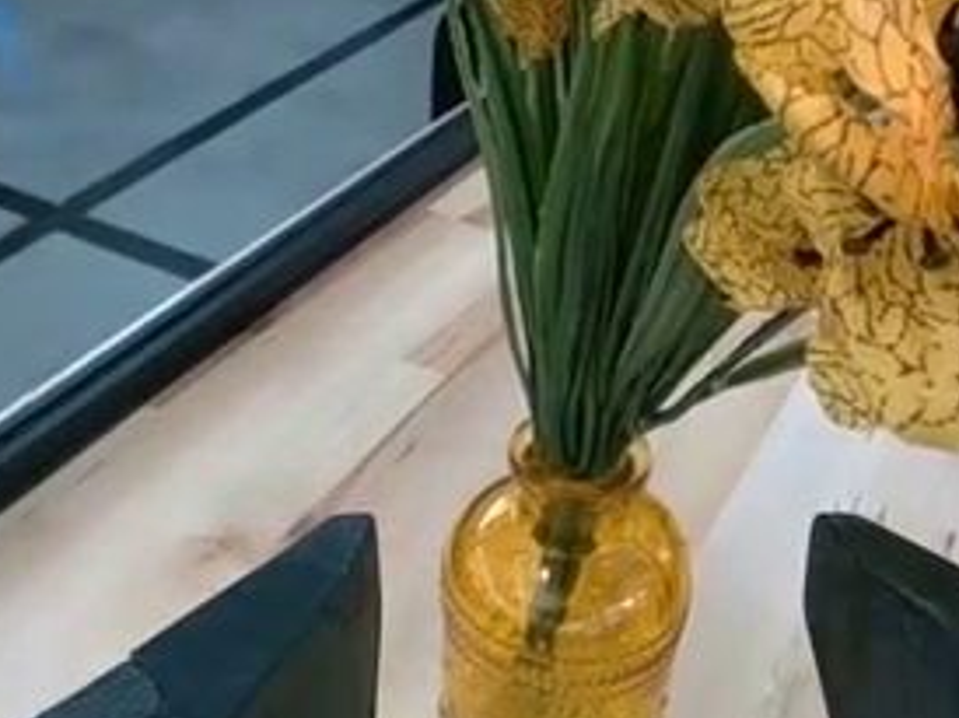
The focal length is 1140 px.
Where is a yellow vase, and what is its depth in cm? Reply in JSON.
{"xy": [558, 653], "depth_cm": 26.8}
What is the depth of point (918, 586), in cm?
8.7
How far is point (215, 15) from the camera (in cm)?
318.3
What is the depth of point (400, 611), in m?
0.388
